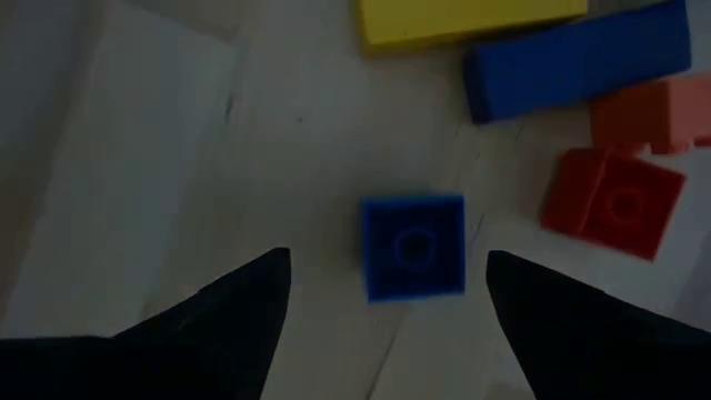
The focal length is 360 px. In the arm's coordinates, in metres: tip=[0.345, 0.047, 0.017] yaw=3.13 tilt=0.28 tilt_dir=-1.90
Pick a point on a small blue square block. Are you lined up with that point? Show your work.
Small blue square block: pixel (413, 247)
Going straight down, the gripper lands at: (387, 255)
Offset right in the picture ≈ 0.008 m
Offset up in the picture ≈ 0.002 m
Picture right, in the arm's axes = (cos(yaw), sin(yaw)) = (cos(3.13), sin(3.13)) = (-1.000, 0.012)
Picture up, in the arm's axes = (-sin(yaw), cos(yaw)) = (-0.012, -1.000)
Move = offset right · picture right + offset up · picture up = 0.008 · (-1.000, 0.012) + 0.002 · (-0.012, -1.000) = (-0.008, -0.002) m
Target = tip + move = (0.345, 0.047) + (-0.008, -0.002) = (0.337, 0.045) m
Length of the move = √((-0.008)² + (-0.002)²) = 0.008 m
Lined up (within 0.02 m)? 0.008 < 0.02, so yes
